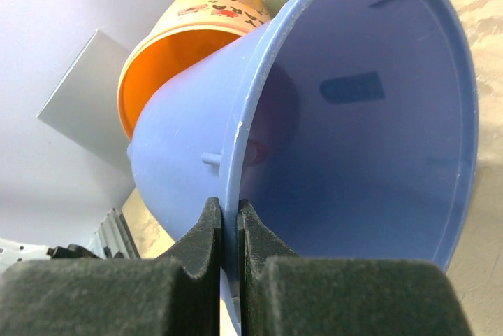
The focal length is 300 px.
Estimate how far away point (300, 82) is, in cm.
21.2
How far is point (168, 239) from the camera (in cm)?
55.3
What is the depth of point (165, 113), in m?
0.187
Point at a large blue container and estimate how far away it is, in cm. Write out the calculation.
Location: (316, 124)
Edge pixels: (131, 161), (476, 121)
Apparent size = sqrt((476 - 131)^2 + (161 - 121)^2) = 347 px
Actual size ≈ 23.5 cm
Distance = focal length * actual size / apparent size = 300 * 23.5 / 347 = 20.3 cm
